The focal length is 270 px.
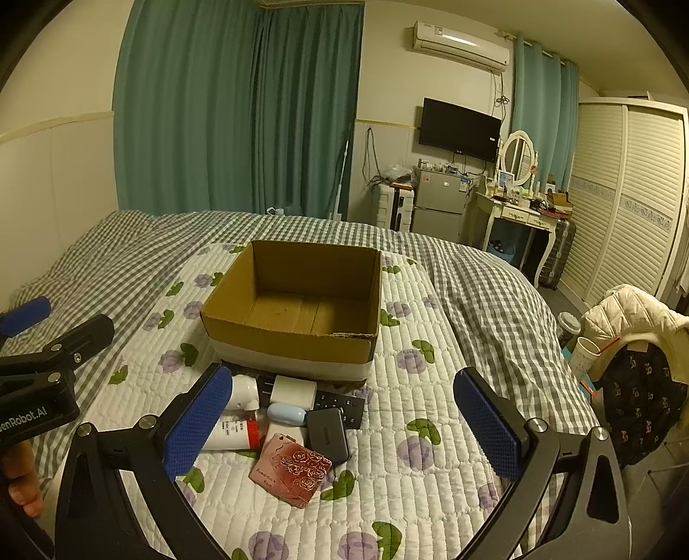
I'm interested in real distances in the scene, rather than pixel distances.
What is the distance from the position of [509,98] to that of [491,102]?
0.726 feet

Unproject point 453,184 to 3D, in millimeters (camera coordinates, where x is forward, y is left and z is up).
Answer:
(1800, -843, 805)

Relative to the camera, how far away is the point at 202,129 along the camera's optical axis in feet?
4.227

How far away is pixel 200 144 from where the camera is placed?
1.318 meters

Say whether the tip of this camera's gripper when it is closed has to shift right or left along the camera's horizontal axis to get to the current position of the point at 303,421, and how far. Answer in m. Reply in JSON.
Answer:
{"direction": "left", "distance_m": 0.046}

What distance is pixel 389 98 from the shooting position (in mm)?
1814

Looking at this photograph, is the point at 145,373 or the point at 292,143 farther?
the point at 292,143

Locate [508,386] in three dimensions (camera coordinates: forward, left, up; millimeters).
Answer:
(294, -227, -133)

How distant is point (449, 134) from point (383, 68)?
0.825 metres

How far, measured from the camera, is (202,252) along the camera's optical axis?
1.867ft

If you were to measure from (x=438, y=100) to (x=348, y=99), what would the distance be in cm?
78.9

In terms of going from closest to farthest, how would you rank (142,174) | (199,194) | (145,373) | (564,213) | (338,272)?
(145,373)
(338,272)
(142,174)
(199,194)
(564,213)

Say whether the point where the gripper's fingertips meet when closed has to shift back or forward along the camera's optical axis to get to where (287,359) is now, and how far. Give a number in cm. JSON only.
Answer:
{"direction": "forward", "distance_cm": 17.7}

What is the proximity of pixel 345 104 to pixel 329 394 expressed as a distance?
2387 millimetres

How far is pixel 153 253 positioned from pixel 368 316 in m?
0.493

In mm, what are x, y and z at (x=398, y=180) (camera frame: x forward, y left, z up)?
(1829, -414, 809)

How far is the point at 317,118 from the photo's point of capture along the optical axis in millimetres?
1982

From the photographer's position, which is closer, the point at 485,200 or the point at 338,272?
the point at 338,272

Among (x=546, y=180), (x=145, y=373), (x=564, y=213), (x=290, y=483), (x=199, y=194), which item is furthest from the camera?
(x=546, y=180)

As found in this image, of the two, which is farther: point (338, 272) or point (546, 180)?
point (546, 180)

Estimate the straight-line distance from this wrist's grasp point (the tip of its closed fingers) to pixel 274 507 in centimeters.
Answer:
21.7

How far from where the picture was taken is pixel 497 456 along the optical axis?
2.49 inches

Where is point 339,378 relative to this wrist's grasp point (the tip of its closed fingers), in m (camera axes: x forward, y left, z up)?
(0.196, 0.006, -0.077)

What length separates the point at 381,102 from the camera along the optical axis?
1.847 metres

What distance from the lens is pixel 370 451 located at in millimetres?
267

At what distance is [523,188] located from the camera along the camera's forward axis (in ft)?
6.293

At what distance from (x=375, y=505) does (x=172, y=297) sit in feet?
1.558
